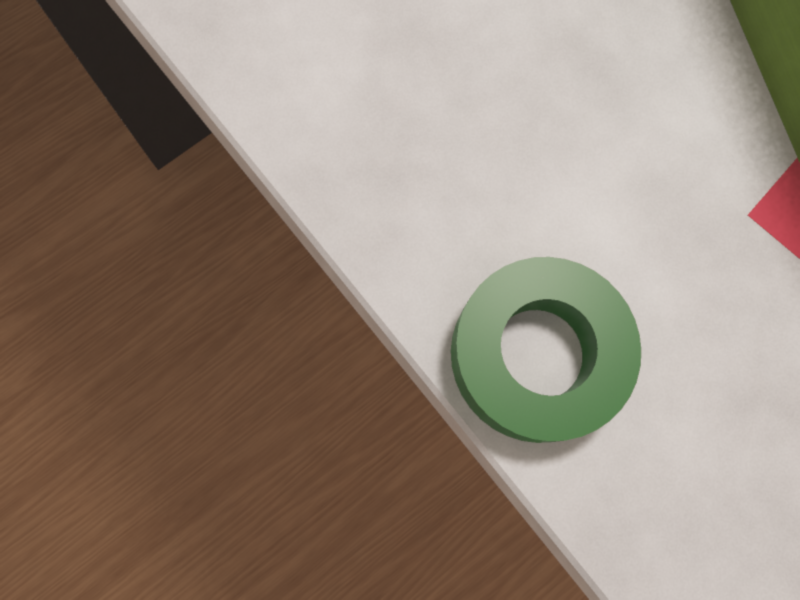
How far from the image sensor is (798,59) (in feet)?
0.904

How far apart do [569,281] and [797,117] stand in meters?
0.112

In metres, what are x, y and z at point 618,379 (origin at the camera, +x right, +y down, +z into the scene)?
(0.071, 0.026, 0.252)

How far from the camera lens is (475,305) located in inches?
10.06

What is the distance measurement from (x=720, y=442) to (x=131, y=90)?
0.832 m

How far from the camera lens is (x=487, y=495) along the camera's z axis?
3.404 ft

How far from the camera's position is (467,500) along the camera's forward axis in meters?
1.035

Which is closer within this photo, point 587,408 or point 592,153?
point 587,408

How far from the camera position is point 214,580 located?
3.286 feet

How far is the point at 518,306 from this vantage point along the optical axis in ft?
0.840

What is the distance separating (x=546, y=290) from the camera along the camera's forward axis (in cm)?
25.7

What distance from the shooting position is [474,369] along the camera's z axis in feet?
0.823

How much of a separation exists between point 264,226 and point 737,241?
0.883m

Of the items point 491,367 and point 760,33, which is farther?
point 760,33

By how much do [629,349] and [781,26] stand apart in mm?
133

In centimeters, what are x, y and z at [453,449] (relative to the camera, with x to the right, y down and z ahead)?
(7.3, 20.3, 104.9)

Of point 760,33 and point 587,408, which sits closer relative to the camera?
point 587,408

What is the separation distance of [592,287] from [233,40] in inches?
6.39

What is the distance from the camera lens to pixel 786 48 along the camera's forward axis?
0.919 feet

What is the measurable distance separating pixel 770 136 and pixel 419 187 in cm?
13.6

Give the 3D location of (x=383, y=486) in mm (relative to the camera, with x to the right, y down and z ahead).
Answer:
(-22, 250, 1035)
